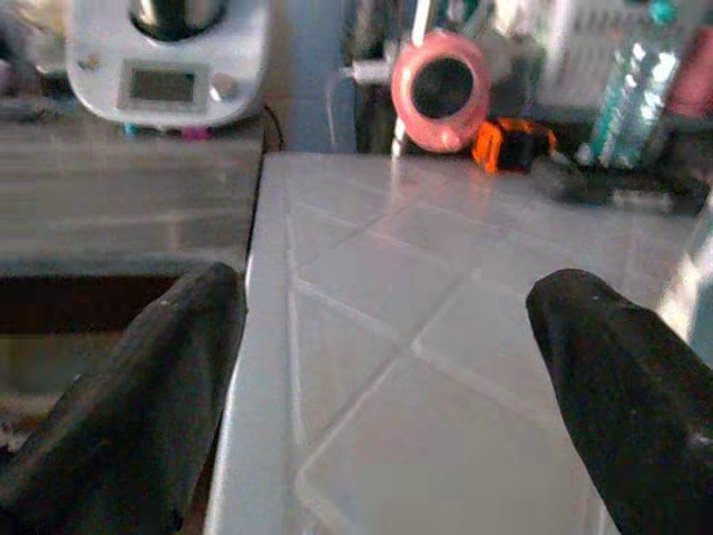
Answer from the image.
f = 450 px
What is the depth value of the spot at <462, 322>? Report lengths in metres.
0.27 m
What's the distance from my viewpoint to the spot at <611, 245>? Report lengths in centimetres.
40 cm
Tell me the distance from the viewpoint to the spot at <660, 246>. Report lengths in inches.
16 in
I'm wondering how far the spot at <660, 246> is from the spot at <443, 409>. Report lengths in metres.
0.33 m
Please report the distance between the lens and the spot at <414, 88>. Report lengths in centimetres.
58 cm
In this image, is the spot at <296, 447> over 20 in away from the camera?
No
